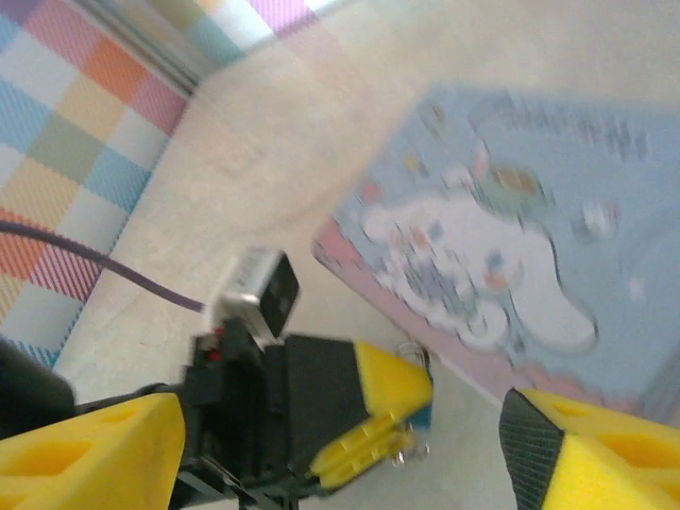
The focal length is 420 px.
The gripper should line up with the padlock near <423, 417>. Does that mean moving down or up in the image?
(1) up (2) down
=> (2) down
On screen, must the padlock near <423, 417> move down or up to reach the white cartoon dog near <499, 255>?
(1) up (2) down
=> (1) up
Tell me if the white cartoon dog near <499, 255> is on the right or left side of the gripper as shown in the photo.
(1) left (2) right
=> (2) right
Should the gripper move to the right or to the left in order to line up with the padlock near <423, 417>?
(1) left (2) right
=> (2) right
